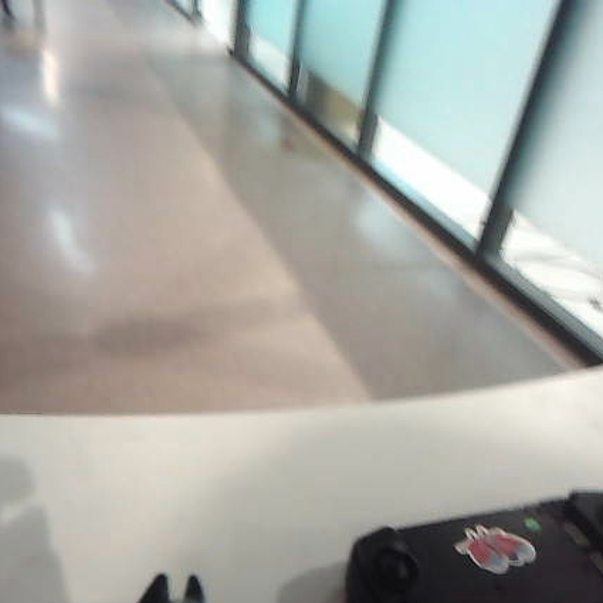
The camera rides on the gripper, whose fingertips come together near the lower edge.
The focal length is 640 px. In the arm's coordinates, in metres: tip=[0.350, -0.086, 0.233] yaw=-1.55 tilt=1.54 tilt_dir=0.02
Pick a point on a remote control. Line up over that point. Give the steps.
Remote control: at (508, 582)
Where the gripper would land: below the image
Offset right in the image ≈ 0.186 m
Offset up in the image ≈ 0.207 m
Image right, in the arm's axes = (cos(yaw), sin(yaw)) = (cos(-1.55), sin(-1.55)) = (0.021, -1.000)
Image up, in the arm's axes = (-sin(yaw), cos(yaw)) = (1.000, 0.021)
Move = offset right × image right + offset up × image up = 0.186 × (0.021, -1.000) + 0.207 × (1.000, 0.021) = (0.211, -0.182) m
Target = tip + move = (0.350, -0.086) + (0.211, -0.182) = (0.561, -0.268) m
Distance to move = √(0.211² + (-0.182)²) = 0.279 m
Already lined up (within 0.02 m)? 0.279 ≥ 0.02, so no
